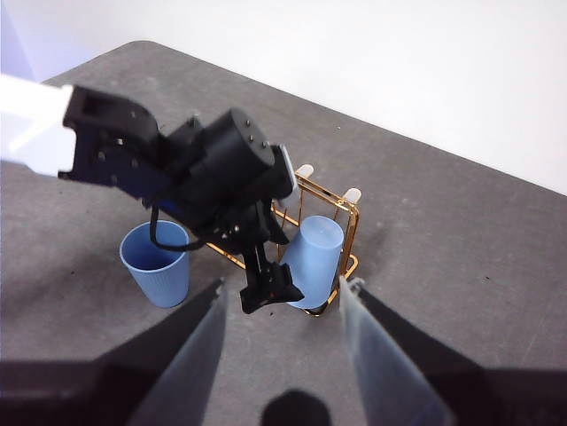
Check the distance from my fingertips to the cup at 312,256.
A) 543 mm
B) 343 mm

B

